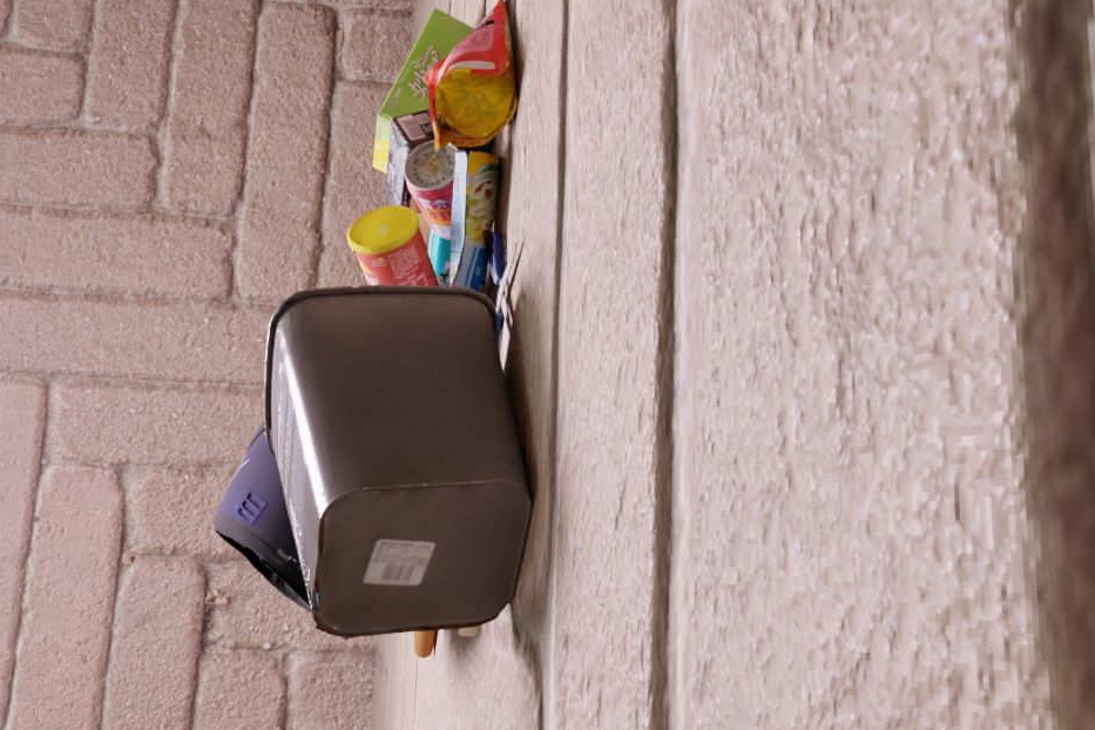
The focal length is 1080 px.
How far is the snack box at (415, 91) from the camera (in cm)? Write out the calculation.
Opposite edges: (455, 18), (372, 166)
Physical span ≈ 21.7 cm
Span in the image = √((455 − 372)² + (166 − 18)²) = 170 px
Depth = focal length × physical span / span in the image = 1080 × 21.7 / 170 = 137.9 cm
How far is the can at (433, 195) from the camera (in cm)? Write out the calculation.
Opposite edges: (449, 145), (443, 238)
Physical span ≈ 9.5 cm
Span in the image = √((449 − 443)² + (238 − 145)²) = 93 px
Depth = focal length × physical span / span in the image = 1080 × 9.5 / 93 = 110.3 cm
